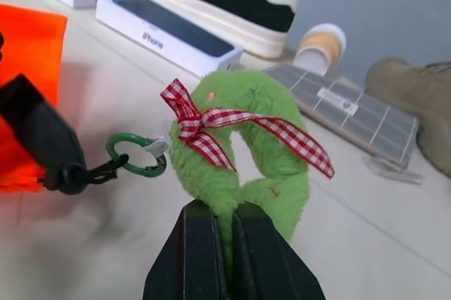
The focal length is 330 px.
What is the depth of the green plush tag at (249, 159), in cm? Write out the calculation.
Real size ~ 5.9 cm
Edge pixels: (209, 74), (288, 241)
Size in pixels = sqrt((288 - 209)**2 + (241 - 74)**2) = 185 px
Distance from the camera = focal length * real size / size in pixels = 330 * 5.9 / 185 = 10.5 cm
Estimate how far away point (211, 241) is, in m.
0.074
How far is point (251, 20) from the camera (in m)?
0.494
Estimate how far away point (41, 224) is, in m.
0.179
